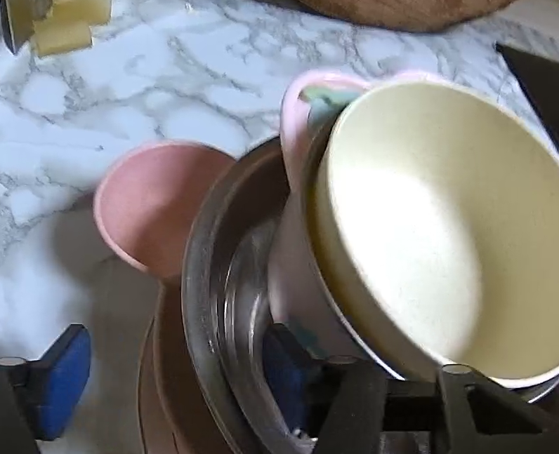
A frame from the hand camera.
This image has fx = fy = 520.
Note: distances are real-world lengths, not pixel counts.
Q1. What distance separates the point at (62, 53) from the point at (179, 81)? A rough figure will do.
A1. approximately 9 centimeters

Q2. I want to know how far the point at (41, 174) is from the point at (64, 187). A rough figure will do.
A2. approximately 2 centimeters

Q3. How far is the point at (506, 259) from where the picture was taken? A rough figure will do.
A3. approximately 18 centimeters

Q4. Determine the distance from the point at (506, 259) to the point at (372, 410). A rough figure will do.
A4. approximately 12 centimeters

Q5. The point at (62, 53) — depth? A rough figure will do.
A5. approximately 36 centimeters

Q6. From the camera's point of view, is the point at (41, 174) or the point at (372, 410) farther away?
A6. the point at (41, 174)

Q7. camera to the point at (179, 81) distance pls
A rough figure will do.
A7. approximately 37 centimeters

